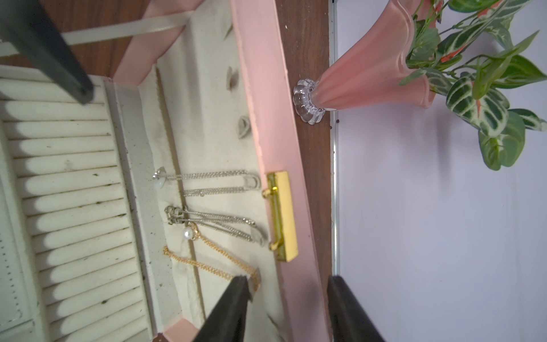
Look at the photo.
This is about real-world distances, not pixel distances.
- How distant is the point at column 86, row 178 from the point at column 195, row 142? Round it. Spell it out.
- Five inches
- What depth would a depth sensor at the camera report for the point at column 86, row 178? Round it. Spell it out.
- Six inches
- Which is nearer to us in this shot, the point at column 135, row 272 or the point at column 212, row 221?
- The point at column 212, row 221
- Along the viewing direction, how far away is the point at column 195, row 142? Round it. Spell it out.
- Five inches
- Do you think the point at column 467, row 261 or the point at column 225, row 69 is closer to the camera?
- The point at column 225, row 69
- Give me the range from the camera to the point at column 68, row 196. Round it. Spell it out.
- Six inches
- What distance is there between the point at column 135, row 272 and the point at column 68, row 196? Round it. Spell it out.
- Three inches
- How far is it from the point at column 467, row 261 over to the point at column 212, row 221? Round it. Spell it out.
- Fourteen inches
